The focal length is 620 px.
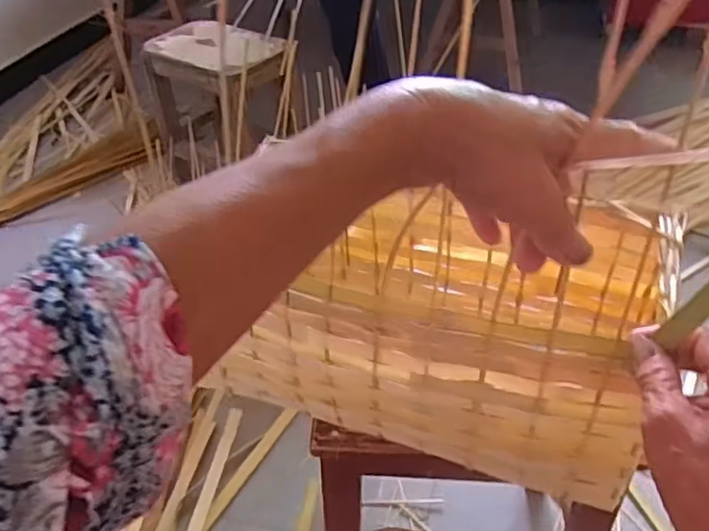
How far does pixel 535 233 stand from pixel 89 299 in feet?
0.676

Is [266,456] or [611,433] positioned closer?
[611,433]

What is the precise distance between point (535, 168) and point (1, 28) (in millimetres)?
2251

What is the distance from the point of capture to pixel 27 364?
17.1cm

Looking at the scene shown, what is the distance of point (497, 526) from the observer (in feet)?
3.101

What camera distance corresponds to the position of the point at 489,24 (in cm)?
179.9

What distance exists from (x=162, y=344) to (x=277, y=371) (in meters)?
0.375

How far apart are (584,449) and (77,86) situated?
2129 mm

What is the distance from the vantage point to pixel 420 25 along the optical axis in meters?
1.840

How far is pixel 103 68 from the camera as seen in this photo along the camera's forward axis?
2.214 m

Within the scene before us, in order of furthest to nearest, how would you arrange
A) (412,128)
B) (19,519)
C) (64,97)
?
(64,97)
(412,128)
(19,519)

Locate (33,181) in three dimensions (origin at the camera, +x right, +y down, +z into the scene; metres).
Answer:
(-0.870, -0.228, 1.675)

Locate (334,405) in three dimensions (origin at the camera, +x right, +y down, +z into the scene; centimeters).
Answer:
(-1.9, 12.9, 57.3)

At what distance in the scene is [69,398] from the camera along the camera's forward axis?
6.82 inches

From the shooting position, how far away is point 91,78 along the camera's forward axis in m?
2.173

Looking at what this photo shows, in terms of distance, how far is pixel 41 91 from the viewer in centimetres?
209.7

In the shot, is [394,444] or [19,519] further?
[394,444]

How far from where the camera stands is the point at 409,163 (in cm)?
25.6

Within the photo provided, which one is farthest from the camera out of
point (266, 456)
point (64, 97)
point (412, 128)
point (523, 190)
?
point (64, 97)

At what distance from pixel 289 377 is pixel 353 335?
10.4 cm

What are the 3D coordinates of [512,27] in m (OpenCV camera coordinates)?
(0.458, -0.690, 1.792)

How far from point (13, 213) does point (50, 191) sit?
4.18 inches
